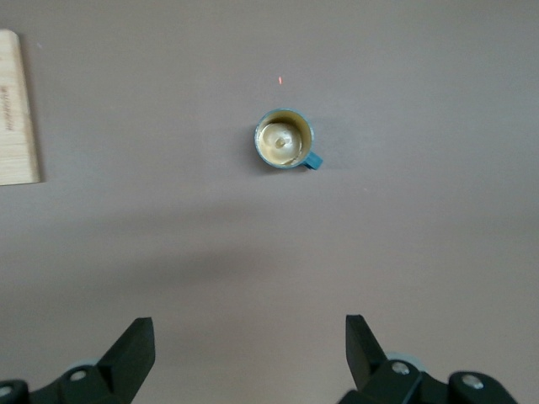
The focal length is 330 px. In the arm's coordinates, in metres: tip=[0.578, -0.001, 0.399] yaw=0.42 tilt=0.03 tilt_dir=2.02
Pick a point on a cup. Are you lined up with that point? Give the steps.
Cup: pixel (283, 134)
Going straight down, the gripper lands at: (263, 219)
Offset right in the picture ≈ 0.035 m
Offset up in the picture ≈ 0.143 m
Picture right, in the arm's axes = (cos(yaw), sin(yaw)) = (cos(0.42), sin(0.42)) = (0.913, 0.408)
Picture up, in the arm's axes = (-sin(yaw), cos(yaw)) = (-0.408, 0.913)
Move = offset right · picture right + offset up · picture up = 0.035 · (0.913, 0.408) + 0.143 · (-0.408, 0.913) = (-0.026, 0.145) m
Target = tip + move = (0.578, -0.001) + (-0.026, 0.145) = (0.552, 0.144) m
Length of the move = √((-0.026)² + 0.145²) = 0.147 m
Lined up (within 0.02 m)? 0.147 ≥ 0.02, so no
